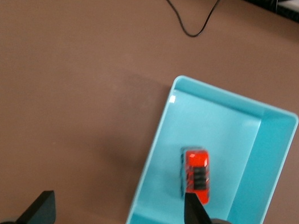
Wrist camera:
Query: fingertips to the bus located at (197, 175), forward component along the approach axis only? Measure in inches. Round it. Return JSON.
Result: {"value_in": 11}
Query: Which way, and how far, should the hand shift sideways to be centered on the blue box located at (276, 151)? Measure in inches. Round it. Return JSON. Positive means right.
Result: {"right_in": 11}
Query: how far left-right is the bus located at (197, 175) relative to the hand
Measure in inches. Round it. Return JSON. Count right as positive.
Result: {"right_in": 5}
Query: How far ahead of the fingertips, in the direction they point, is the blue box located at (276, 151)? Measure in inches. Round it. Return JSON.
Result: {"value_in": 10}
